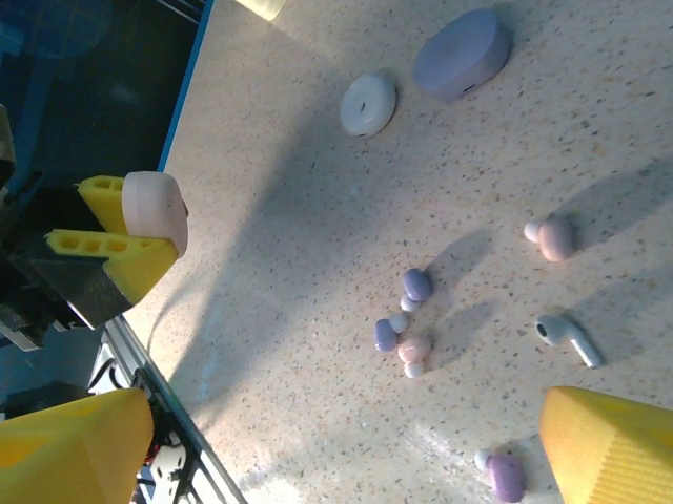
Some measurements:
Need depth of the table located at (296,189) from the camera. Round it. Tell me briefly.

Roughly 39 cm from the viewpoint.

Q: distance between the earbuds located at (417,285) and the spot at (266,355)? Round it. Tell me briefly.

Just about 18 cm.

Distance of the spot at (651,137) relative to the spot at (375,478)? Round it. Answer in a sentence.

I'd say 24 cm.

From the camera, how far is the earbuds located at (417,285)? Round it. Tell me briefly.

Depth: 25 cm.

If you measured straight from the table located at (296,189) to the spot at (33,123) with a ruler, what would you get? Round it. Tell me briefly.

Approximately 48 cm.

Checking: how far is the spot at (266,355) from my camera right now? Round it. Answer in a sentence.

It's 37 cm away.

